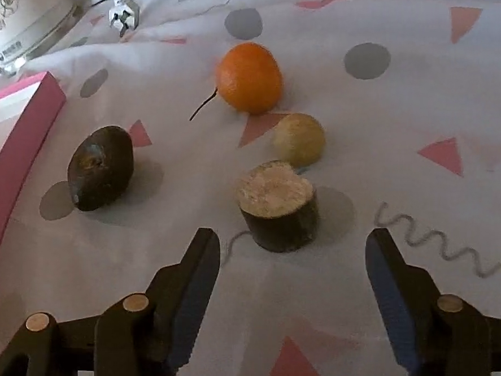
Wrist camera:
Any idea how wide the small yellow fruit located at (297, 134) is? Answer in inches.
Probably around 1.0 inches.
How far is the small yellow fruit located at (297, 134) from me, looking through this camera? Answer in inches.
Somewhere near 6.5 inches.
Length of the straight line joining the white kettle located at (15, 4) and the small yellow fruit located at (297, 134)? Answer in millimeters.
Best guess: 409 millimeters.
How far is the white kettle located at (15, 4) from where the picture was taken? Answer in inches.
12.0 inches.
